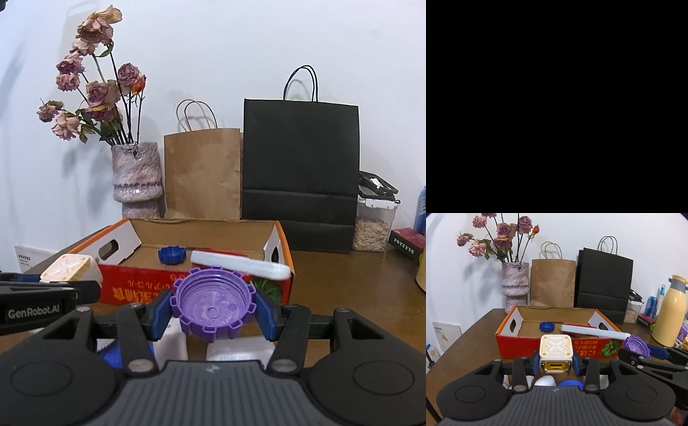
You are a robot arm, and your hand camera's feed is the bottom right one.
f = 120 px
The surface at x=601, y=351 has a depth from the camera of 29.8 cm.
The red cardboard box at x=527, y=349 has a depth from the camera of 27.2 cm.
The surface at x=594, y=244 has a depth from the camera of 50.8 cm.
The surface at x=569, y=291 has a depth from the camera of 53.9 cm.
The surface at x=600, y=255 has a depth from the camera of 44.5 cm.
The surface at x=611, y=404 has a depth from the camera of 4.3 cm.
